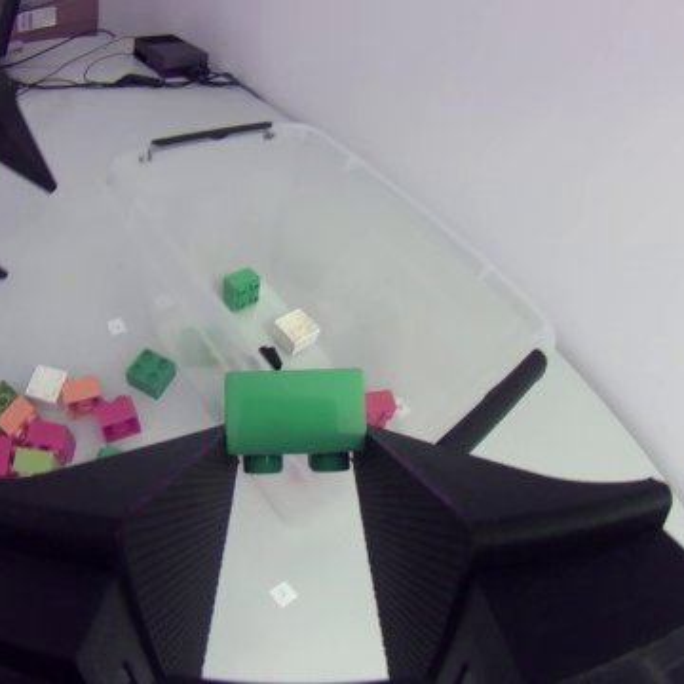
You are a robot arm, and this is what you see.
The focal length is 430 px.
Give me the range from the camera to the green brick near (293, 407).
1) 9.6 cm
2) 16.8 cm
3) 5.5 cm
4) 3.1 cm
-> 1
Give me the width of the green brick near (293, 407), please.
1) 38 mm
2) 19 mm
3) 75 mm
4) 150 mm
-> 2
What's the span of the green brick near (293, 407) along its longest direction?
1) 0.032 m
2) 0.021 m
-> 1
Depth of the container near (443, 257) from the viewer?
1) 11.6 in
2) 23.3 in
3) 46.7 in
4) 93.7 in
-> 1
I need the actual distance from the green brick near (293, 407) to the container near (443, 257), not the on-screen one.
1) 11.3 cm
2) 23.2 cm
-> 2
